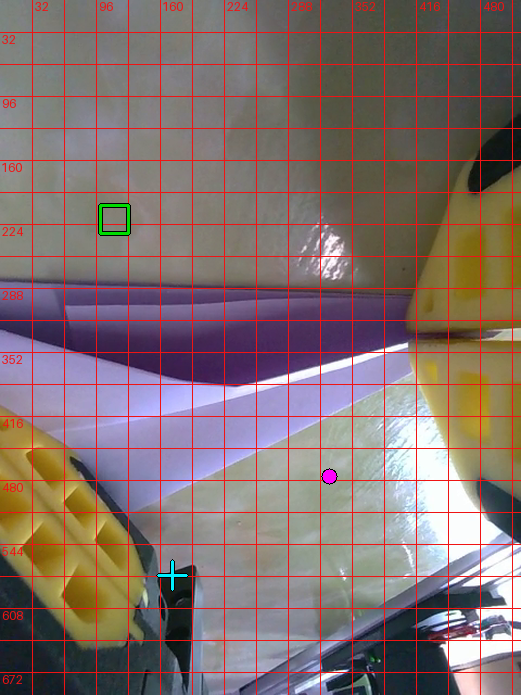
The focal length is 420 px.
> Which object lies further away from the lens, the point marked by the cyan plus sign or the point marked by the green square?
The point marked by the cyan plus sign.
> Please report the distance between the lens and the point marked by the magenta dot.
14.2 cm.
